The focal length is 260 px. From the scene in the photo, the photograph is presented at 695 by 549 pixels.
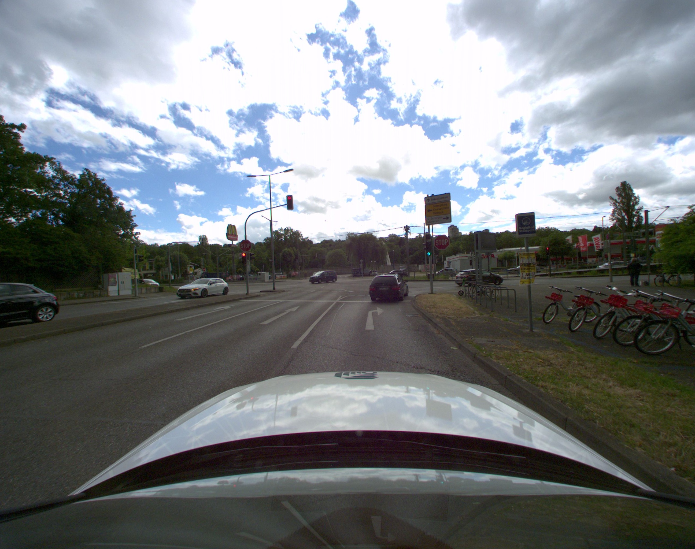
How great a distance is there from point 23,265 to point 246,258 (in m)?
54.1

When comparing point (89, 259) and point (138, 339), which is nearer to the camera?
point (138, 339)

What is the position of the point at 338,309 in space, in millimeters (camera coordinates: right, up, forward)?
(-623, -1576, 11374)

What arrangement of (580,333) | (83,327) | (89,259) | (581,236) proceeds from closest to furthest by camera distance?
1. (580,333)
2. (83,327)
3. (89,259)
4. (581,236)

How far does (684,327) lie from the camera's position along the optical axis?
441 centimetres

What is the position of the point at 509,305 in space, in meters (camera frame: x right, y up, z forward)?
(6.78, -1.38, 11.22)

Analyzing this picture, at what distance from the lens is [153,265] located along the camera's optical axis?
2975 inches

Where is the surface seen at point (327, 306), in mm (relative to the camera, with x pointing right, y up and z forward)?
(-1178, -1583, 12524)

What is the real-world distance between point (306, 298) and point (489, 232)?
1248 cm

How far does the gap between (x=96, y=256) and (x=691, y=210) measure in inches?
1640

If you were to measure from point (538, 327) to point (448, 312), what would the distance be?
290 cm

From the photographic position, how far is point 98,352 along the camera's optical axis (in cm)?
519

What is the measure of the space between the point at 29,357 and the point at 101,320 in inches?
154

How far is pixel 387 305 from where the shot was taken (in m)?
12.3

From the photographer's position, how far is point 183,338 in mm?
6287

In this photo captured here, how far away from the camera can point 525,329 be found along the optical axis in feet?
22.3

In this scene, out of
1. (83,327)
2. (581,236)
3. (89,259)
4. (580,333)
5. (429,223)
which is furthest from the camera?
(581,236)

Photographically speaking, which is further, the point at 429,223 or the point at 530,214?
the point at 429,223

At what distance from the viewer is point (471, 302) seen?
1237 cm

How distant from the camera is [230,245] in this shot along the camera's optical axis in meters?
68.8

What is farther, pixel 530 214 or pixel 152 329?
pixel 152 329

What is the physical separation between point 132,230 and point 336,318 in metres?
40.7

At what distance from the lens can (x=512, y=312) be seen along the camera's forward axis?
9.90 metres
